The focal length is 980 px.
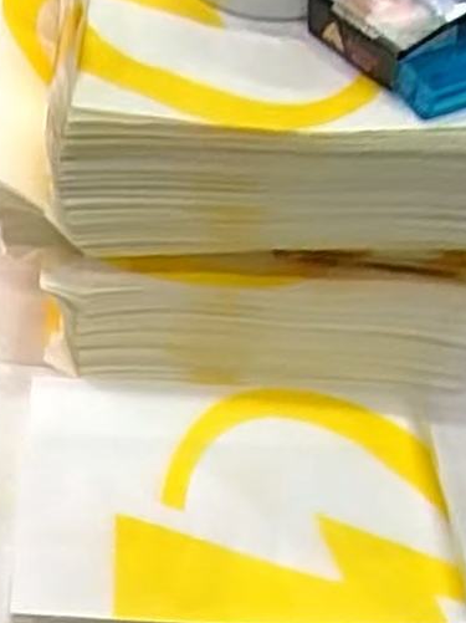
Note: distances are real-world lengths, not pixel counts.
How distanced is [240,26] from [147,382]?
0.487 feet

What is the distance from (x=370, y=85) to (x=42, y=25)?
0.518 feet

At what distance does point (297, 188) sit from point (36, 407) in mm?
145

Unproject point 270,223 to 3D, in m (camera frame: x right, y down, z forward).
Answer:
(0.014, -0.032, 0.383)

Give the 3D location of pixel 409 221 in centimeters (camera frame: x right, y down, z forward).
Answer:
(6.6, -3.2, 38.6)

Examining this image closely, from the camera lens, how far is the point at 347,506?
0.41 m

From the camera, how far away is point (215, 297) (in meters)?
0.41

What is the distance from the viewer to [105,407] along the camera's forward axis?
1.380 ft

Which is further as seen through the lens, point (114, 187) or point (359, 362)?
point (359, 362)

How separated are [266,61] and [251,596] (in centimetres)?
20.2

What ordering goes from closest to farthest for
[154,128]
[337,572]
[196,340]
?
[154,128] < [337,572] < [196,340]

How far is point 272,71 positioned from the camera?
0.38 m

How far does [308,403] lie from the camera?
0.44 meters

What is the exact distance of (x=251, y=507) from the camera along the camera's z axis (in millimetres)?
397

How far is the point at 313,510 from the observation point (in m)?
0.40

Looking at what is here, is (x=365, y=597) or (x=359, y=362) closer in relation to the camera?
(x=365, y=597)

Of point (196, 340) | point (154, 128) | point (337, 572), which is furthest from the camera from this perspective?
point (196, 340)

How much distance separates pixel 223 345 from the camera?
42.7 cm

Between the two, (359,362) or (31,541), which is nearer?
(31,541)

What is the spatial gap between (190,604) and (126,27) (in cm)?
22.2

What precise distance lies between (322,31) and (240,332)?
0.397ft

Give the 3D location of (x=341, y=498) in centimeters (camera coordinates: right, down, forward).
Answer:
(4.5, 7.8, 40.7)

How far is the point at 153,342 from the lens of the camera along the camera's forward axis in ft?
1.39
